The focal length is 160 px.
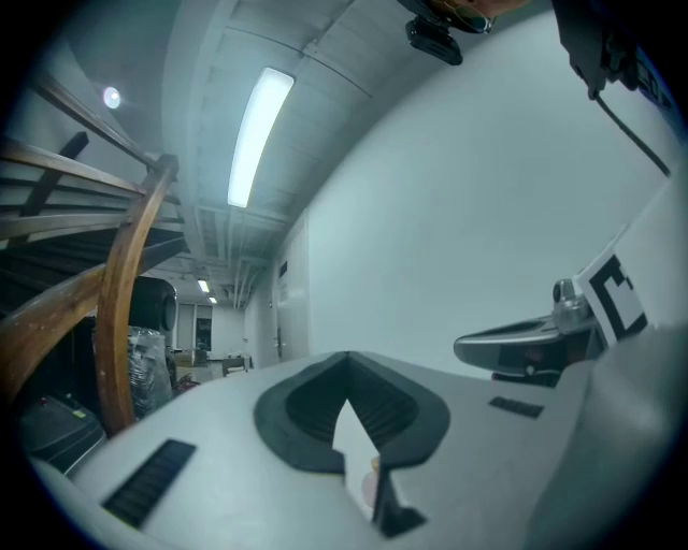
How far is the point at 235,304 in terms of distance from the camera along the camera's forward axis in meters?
3.544

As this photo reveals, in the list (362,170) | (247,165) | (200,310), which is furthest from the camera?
(200,310)

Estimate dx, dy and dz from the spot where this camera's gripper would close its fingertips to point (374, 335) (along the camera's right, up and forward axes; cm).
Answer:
(10.1, -17.6, 47.3)

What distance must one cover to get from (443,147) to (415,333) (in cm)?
61.5

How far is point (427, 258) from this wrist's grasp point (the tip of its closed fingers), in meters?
0.428

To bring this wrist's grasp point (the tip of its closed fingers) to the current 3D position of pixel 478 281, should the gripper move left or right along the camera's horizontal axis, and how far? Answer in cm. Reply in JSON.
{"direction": "right", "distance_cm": 31.8}

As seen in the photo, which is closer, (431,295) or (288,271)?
(431,295)

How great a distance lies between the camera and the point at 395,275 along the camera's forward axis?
0.541 meters

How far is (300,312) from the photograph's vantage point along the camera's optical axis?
1.161 meters

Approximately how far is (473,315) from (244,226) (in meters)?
1.990

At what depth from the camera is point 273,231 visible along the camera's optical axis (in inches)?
76.42

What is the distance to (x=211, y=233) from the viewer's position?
1.886 meters

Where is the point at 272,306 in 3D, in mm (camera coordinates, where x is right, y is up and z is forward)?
(-854, -374, 1784)

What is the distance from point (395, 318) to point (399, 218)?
0.350 meters

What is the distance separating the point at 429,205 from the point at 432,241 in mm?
119

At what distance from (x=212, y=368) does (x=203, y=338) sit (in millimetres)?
1172

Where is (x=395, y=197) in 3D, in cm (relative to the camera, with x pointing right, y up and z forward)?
(18.7, 29.6, 56.8)

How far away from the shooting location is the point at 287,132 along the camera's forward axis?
94.1cm

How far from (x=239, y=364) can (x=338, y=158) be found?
4655 mm

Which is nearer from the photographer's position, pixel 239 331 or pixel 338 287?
pixel 338 287

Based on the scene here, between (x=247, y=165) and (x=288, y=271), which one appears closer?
(x=247, y=165)

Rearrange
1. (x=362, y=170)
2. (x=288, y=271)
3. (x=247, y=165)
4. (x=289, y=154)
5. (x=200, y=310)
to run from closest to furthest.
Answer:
(x=362, y=170) < (x=247, y=165) < (x=289, y=154) < (x=288, y=271) < (x=200, y=310)

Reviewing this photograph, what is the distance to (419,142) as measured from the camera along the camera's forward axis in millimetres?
481

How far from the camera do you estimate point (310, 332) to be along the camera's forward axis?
971 millimetres

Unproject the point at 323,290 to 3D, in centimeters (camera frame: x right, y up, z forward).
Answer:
(-12.9, -9.1, 91.7)

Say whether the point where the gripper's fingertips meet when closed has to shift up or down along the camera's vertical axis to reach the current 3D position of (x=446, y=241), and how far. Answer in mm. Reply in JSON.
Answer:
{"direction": "up", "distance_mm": 148}

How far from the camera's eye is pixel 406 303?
493 mm
